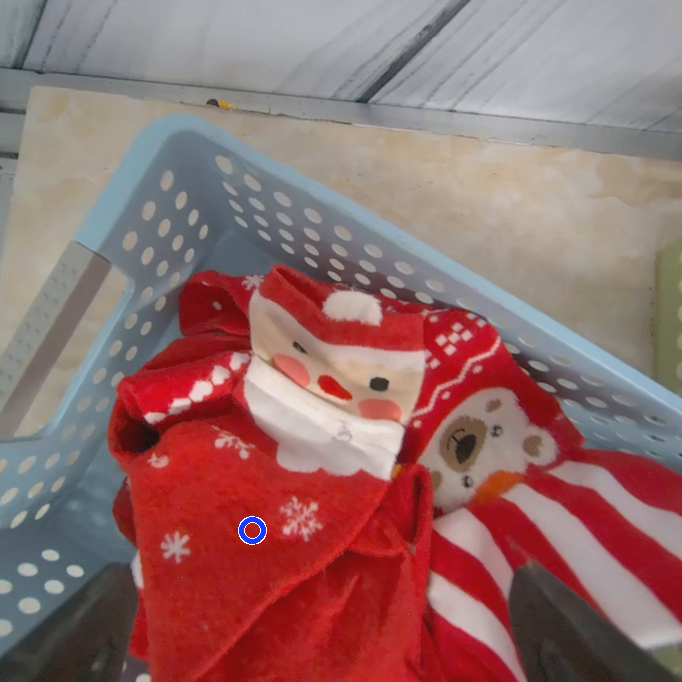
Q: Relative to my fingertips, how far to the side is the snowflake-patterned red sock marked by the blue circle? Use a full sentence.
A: To be in line with the snowflake-patterned red sock marked by the blue circle, the fingertips should slide 2.1 centimeters to the left.
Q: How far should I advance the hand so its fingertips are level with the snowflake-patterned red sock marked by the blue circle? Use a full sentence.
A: In the pointing direction, the distance still to close between the jaws and the snowflake-patterned red sock marked by the blue circle is 3.4 centimeters.
